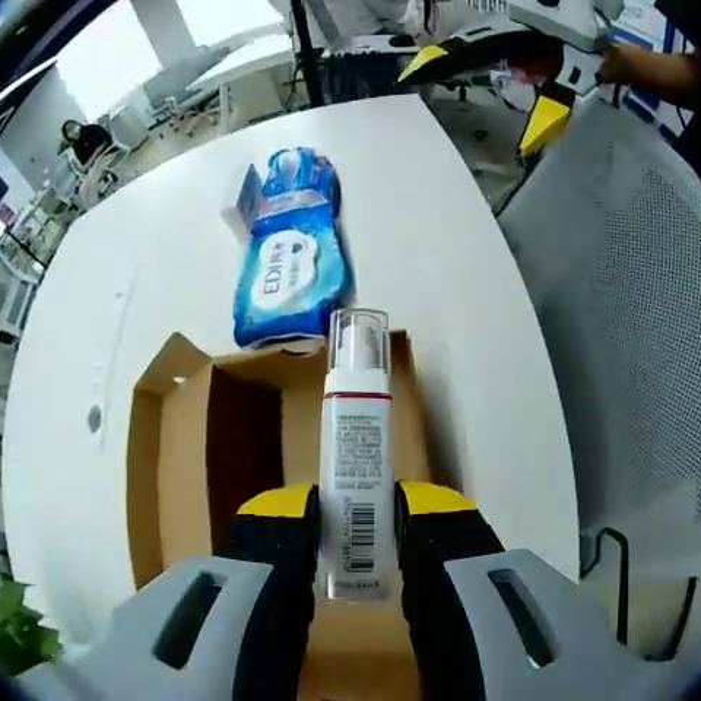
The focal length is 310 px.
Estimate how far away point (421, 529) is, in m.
0.074
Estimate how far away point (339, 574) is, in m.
0.084
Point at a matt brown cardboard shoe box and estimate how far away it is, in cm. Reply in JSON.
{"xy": [194, 468], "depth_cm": 20.1}
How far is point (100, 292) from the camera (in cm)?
43.4
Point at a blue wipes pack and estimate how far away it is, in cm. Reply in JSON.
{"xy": [289, 278], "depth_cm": 31.0}
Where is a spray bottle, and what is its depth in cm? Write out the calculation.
Position in the image: (355, 468)
Edge pixels: (320, 454), (391, 455)
Span in the image = sqrt((391 - 320)^2 + (455 - 454)^2) = 71 px
Actual span ≈ 2.6 cm
Depth = focal length * actual span / span in the image = 310 * 2.6 / 71 = 11.4 cm
